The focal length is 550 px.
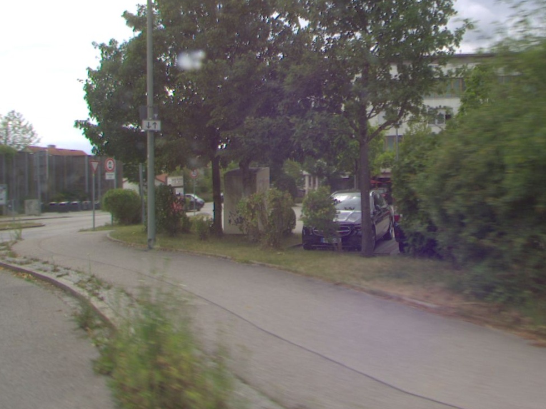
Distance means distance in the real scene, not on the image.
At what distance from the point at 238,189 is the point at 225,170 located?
1.13 meters

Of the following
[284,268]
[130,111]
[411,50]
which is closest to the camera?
[284,268]

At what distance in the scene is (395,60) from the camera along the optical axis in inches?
425

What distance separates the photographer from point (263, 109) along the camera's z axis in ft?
40.7

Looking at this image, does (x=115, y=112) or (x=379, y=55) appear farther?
(x=115, y=112)

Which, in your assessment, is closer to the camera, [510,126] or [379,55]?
[510,126]

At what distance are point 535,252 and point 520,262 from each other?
36 centimetres

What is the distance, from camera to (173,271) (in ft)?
29.6

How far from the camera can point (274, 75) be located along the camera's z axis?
1323 centimetres

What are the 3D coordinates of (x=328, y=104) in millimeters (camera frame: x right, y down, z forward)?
(1334, -2297, 12852)

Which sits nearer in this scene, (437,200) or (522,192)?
(522,192)

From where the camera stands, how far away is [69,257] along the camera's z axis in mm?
11550

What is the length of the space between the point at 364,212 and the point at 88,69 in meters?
8.76

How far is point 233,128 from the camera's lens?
1287 centimetres

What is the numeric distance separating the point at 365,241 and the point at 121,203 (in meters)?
16.1

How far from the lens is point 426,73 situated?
1097 centimetres

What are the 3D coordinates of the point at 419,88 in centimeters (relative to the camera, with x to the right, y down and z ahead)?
(314, -239, 1130)

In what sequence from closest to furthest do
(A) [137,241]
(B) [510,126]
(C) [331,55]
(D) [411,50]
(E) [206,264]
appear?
(B) [510,126] → (E) [206,264] → (D) [411,50] → (C) [331,55] → (A) [137,241]

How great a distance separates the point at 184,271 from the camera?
9.04 m

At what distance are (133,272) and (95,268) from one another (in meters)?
1.05

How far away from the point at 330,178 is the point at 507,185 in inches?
1765

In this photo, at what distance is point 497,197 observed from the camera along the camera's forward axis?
534 cm

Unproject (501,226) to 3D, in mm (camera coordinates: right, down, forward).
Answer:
(2393, 223, 5533)
